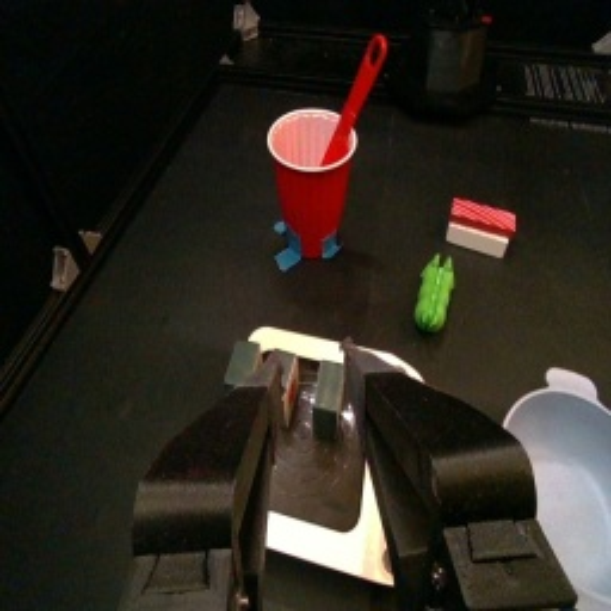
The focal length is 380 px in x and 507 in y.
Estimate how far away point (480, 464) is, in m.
0.07
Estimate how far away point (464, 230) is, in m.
0.46
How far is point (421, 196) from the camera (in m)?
0.53
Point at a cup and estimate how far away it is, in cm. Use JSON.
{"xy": [311, 175], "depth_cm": 39.4}
